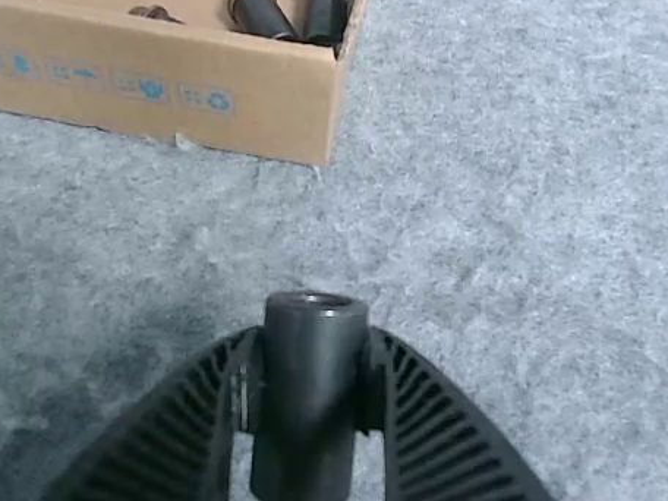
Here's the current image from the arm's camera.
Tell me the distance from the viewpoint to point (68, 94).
It's 0.224 m away.
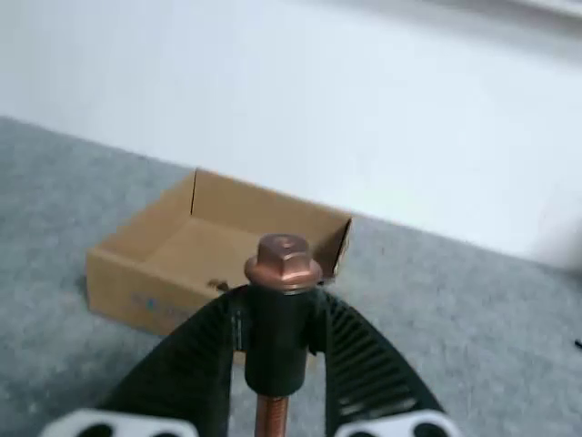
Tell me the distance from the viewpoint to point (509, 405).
It's 0.277 m away.
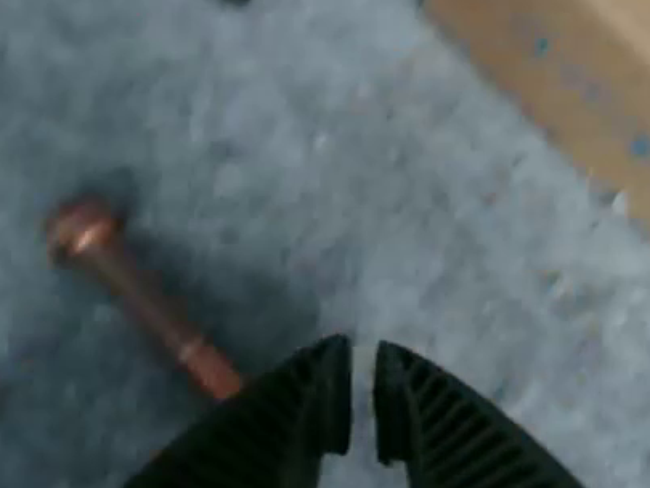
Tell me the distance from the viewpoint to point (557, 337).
It's 0.199 m away.
